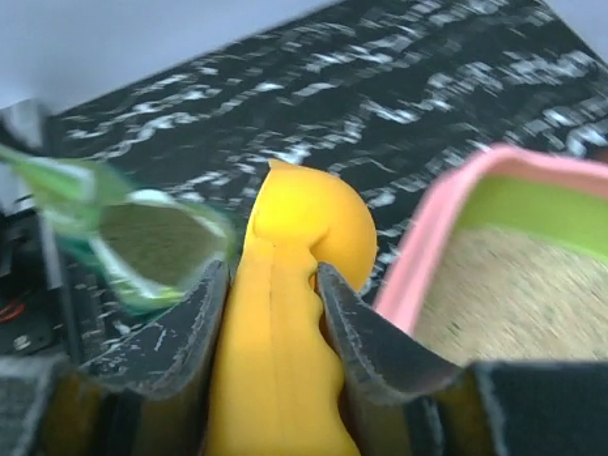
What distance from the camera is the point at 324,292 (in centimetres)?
11.8

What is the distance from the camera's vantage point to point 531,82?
65.8cm

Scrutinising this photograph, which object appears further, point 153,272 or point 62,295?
point 62,295

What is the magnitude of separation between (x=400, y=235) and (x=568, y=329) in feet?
0.624

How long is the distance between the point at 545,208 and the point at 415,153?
0.562ft

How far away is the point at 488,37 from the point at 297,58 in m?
0.265

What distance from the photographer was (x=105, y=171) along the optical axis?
0.357m

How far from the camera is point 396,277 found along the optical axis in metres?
0.480

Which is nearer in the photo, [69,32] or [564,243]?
[564,243]

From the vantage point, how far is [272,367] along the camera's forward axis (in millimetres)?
89

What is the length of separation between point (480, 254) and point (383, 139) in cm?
18.9

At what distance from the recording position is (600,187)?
1.501 ft

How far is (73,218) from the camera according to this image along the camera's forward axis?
14.45 inches

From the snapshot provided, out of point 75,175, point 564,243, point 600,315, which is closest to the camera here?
point 75,175

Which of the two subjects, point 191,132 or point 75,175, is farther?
point 191,132

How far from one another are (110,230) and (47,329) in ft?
1.000

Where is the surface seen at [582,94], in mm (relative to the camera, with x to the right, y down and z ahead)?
(345, -166, 639)

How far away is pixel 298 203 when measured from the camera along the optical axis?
0.164 meters

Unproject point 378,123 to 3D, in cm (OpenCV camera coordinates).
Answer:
(9.6, -13.6, 66.3)

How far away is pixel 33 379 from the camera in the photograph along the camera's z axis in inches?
1.54

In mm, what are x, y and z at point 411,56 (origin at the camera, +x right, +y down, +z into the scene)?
(148, -237, 705)

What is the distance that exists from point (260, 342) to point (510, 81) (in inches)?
26.21

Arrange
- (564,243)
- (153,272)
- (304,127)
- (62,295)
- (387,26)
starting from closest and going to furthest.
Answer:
(153,272) → (564,243) → (62,295) → (304,127) → (387,26)
